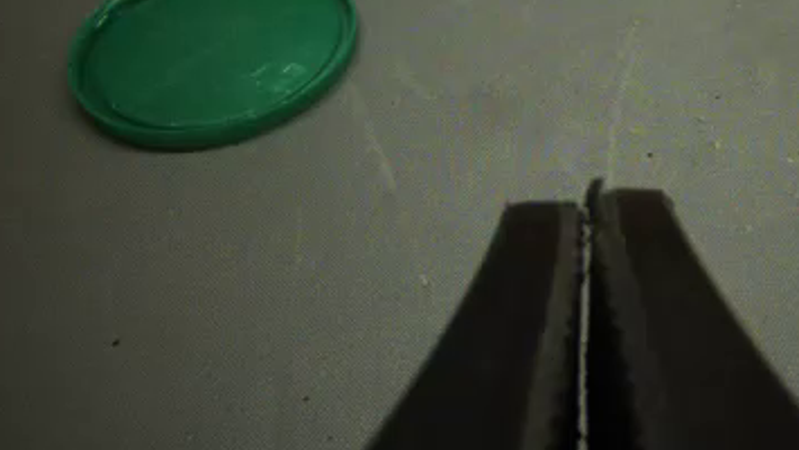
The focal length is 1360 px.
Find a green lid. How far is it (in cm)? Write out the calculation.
Position in the image: (223, 43)
Edge pixels: (70, 86), (354, 15)
Apparent size = √((354 - 70)² + (86 - 15)²) = 293 px
True size ≈ 7.7 cm
Depth = focal length × true size / apparent size = 1360 × 7.7 / 293 = 35.7 cm
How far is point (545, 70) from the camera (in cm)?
36.8
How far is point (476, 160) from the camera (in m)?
0.344
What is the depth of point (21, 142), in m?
0.351
